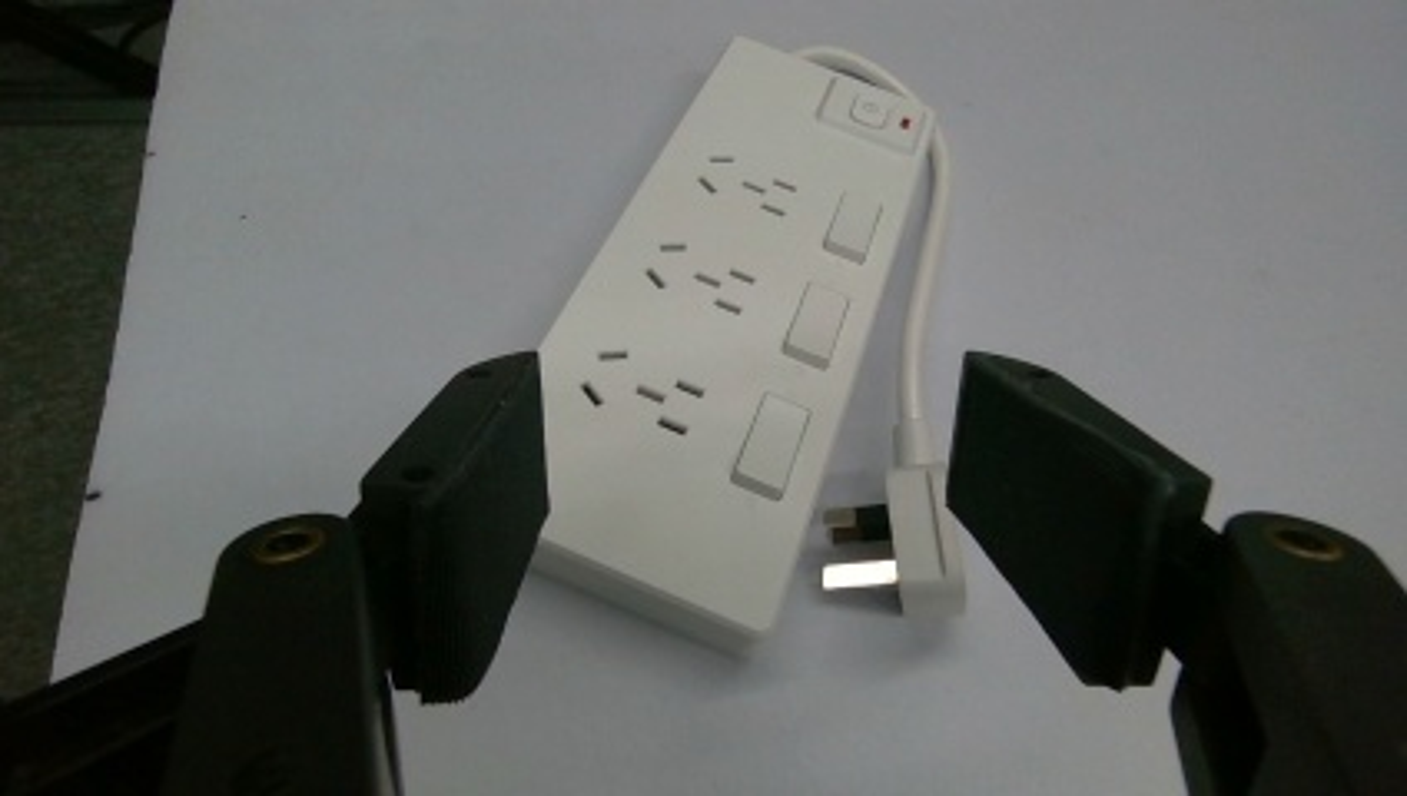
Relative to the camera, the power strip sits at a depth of 209 millimeters.
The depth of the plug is 181 millimeters.
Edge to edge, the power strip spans 84 millimeters.
